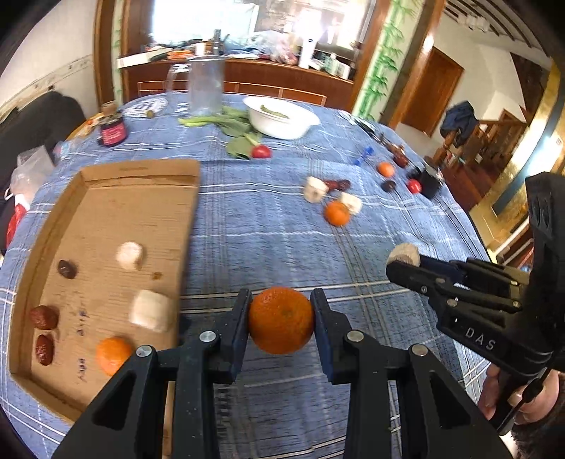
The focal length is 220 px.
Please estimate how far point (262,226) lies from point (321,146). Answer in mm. 255mm.
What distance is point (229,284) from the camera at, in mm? 201mm.
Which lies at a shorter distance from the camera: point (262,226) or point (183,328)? Point (183,328).
